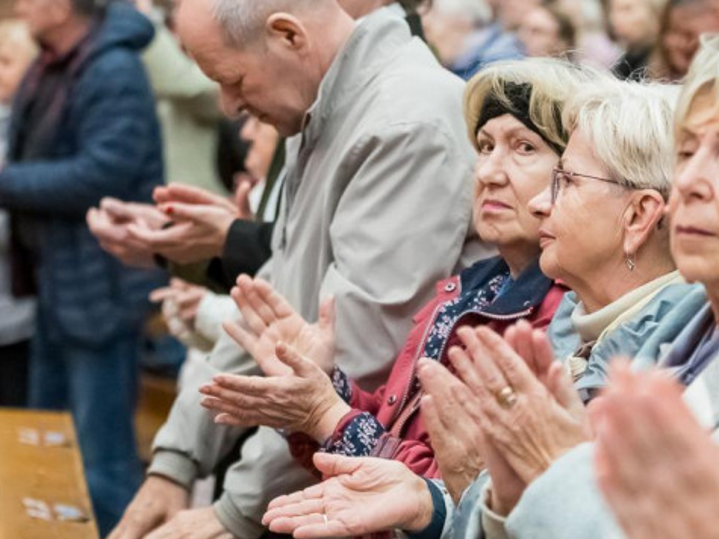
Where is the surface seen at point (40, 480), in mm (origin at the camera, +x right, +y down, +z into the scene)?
(-767, 506, 4352)

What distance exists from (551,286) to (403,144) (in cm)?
49

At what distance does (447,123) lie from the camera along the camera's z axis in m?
3.31

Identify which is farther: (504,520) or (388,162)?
(388,162)

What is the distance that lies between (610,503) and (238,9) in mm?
2053

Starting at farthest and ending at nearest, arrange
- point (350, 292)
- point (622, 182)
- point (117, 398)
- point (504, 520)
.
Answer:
point (117, 398), point (350, 292), point (622, 182), point (504, 520)

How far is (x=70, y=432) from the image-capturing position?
4957mm

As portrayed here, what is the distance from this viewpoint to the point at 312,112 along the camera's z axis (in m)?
3.39

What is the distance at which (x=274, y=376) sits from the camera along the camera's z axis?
2.88 m

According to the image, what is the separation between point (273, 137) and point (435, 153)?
155 centimetres

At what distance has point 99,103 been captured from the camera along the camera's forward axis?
581cm

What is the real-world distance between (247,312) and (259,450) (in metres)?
0.41

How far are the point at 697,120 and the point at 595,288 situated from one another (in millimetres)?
558

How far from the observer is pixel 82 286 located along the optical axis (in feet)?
18.8

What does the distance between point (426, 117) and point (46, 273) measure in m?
2.78

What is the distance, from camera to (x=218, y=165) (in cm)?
679

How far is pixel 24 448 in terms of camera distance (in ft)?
15.3

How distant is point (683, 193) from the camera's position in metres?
2.10

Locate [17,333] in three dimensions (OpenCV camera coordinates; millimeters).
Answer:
(-1189, 222, 6282)

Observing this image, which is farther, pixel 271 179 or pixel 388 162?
pixel 271 179

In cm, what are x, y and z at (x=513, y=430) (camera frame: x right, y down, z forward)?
(18, 18, 204)

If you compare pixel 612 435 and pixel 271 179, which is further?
pixel 271 179

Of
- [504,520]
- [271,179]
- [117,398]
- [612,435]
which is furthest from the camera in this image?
[117,398]
